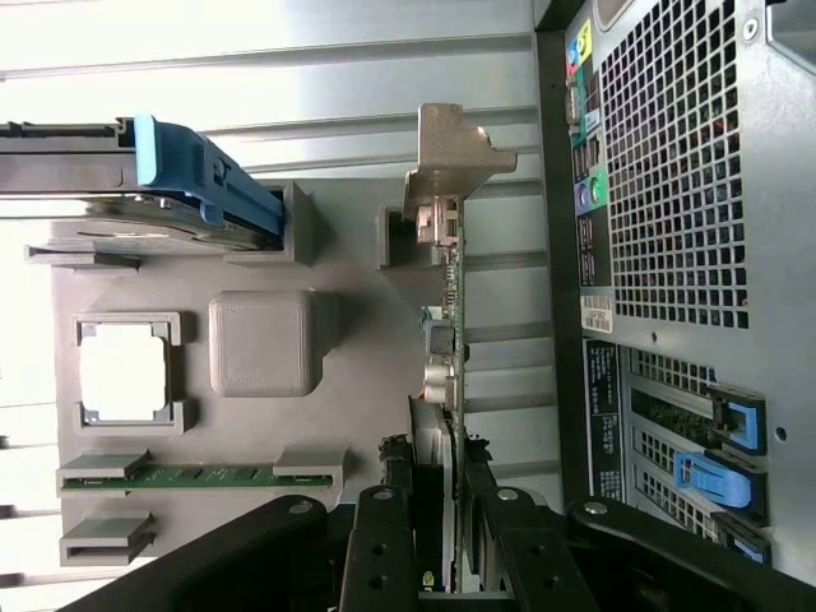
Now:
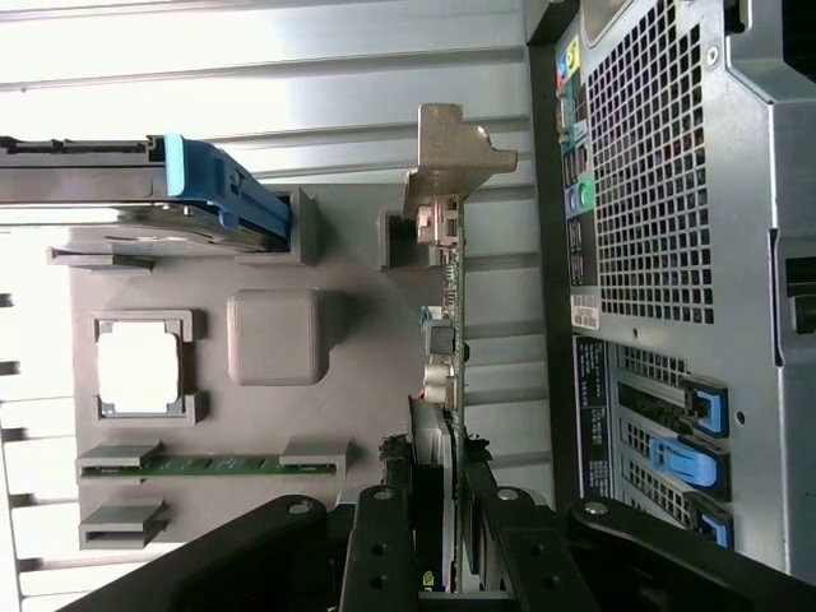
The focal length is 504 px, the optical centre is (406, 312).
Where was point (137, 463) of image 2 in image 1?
[121, 474]
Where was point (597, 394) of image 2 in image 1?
[608, 401]
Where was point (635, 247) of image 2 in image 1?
[655, 245]
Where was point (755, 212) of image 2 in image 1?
[802, 203]
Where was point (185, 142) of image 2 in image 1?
[158, 124]
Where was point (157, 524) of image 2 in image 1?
[144, 537]
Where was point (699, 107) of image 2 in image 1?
[732, 88]
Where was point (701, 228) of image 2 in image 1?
[734, 223]
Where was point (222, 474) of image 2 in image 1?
[212, 486]
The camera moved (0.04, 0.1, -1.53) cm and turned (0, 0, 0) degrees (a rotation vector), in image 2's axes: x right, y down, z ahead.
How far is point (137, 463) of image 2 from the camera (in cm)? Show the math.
In image 1: (121, 474)
Lens distortion: small
With the camera's turn undone = (121, 474) rotated by (0, 0, 0) degrees = (121, 474)
Shift in x = 121 - 137 = -16 px
Pixels from centre = 121 - 406 = -285 px
Depth = (focal length · move right - pixels from centre · move ahead) / shift = (504 · 0.04 - (-285) · (-1.53)) / (-16) = (20.16 - 436.05) / (-16) = -415.89 / (-16) = 26.0 cm
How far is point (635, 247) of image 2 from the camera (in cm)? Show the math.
In image 1: (655, 245)
Lens distortion: small
With the camera's turn undone = (655, 245) rotated by (0, 0, 0) degrees = (655, 245)
Shift in x = 655 - 635 = 20 px
Pixels from centre = 655 - 406 = 249 px
Depth = (focal length · move right - pixels from centre · move ahead) / shift = (504 · 0.04 - 249 · (-1.53)) / 20 = (20.16 - (-380.97)) / 20 = 401.13 / 20 = 20.1 cm
